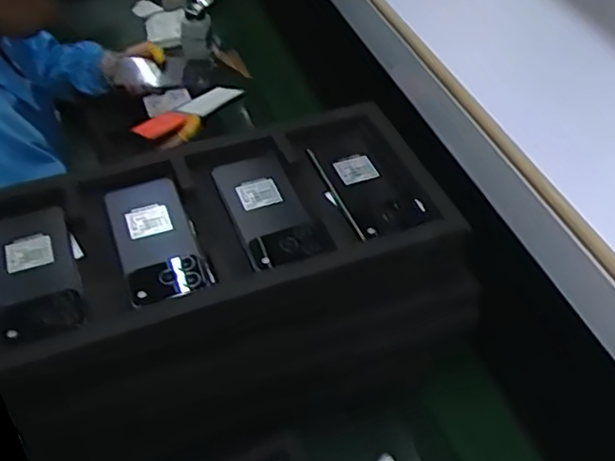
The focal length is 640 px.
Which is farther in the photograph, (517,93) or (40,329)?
(517,93)

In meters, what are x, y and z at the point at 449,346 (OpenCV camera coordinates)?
(0.167, 0.137, 0.749)

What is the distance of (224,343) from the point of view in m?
0.621

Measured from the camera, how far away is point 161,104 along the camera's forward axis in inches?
42.19

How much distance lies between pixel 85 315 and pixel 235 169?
8.69 inches

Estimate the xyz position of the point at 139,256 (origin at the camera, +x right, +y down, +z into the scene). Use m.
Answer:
(-0.159, 0.025, 0.607)

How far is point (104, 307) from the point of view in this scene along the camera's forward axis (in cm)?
56.4

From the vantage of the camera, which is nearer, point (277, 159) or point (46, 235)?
point (46, 235)

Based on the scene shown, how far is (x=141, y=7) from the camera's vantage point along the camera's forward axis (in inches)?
52.45

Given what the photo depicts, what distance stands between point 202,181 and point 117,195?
0.285 feet

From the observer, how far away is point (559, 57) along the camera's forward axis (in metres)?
1.100

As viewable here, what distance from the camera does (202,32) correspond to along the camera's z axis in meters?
1.215

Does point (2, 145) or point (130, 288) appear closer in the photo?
point (130, 288)

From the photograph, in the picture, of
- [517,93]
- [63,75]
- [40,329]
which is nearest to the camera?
[40,329]

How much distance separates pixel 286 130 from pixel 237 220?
13.3 centimetres

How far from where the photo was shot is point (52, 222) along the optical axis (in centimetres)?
61.9

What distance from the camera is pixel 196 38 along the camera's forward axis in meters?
1.222

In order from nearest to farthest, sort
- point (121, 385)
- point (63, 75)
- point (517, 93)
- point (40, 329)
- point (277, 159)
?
1. point (40, 329)
2. point (121, 385)
3. point (277, 159)
4. point (63, 75)
5. point (517, 93)

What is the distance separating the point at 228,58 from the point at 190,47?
0.258ft

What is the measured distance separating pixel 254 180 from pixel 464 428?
416mm

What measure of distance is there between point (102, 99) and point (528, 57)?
0.734 metres

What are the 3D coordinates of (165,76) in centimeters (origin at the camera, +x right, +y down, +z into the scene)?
(-23.3, -25.3, 104.9)

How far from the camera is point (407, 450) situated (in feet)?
2.709
